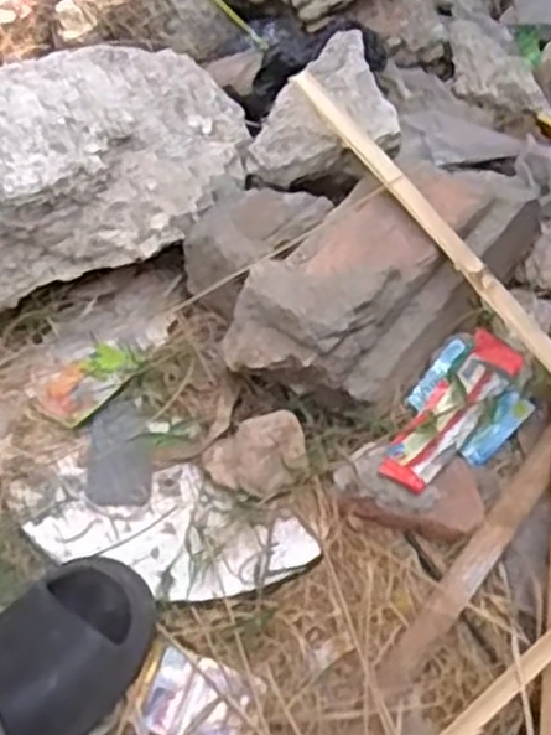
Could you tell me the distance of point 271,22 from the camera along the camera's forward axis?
1154mm

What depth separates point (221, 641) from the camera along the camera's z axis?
33.03 inches

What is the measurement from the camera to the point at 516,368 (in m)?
0.95

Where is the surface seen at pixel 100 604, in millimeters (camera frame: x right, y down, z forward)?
(-145, 195, 814)

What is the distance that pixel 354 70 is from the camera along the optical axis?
3.358ft

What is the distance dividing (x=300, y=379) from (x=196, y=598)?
21.5 cm

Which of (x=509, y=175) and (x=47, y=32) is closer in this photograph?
(x=509, y=175)

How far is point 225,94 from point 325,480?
1.510 feet

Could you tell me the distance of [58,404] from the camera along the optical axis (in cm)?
95.0

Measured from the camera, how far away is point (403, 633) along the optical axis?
2.736 ft

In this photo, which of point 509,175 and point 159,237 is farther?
point 509,175

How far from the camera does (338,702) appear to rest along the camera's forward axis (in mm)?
808

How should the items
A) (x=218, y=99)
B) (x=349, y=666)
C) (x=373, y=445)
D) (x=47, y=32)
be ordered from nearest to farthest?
(x=349, y=666), (x=373, y=445), (x=218, y=99), (x=47, y=32)

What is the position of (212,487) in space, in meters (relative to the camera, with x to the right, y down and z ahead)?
(-0.059, 0.112, 0.906)

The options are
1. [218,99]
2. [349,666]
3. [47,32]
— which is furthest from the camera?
[47,32]

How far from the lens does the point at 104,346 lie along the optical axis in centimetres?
99.7

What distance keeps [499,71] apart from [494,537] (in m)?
0.59

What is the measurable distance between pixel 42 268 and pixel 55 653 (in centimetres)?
35.7

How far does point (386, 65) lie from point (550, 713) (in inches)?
31.42

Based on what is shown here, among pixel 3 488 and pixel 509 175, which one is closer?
pixel 3 488

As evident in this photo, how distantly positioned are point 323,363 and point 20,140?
35.2 cm

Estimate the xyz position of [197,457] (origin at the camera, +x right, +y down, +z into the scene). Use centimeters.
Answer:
(-7.5, 8.6, 93.0)

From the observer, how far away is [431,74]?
1197 millimetres
